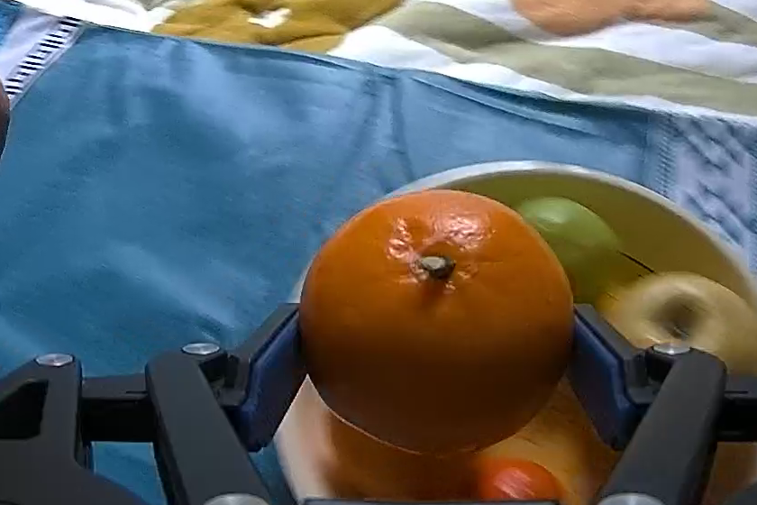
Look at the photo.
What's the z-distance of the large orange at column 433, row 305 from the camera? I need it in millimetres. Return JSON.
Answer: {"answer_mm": 115}
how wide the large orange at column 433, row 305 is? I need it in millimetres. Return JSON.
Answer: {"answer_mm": 51}
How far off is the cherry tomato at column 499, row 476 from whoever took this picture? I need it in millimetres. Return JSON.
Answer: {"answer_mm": 213}
